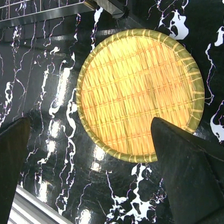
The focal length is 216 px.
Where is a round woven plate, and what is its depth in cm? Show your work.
Pixel: (139, 95)
Opposite edges: (87, 132), (190, 54)
Span in the image = √((190 - 87)² + (132 - 54)²) = 129 px
Actual span ≈ 17.7 cm
Depth = focal length × actual span / span in the image = 216 × 17.7 / 129 = 29.6 cm
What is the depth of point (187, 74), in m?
0.255
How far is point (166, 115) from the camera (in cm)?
27.6
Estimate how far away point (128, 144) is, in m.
0.299
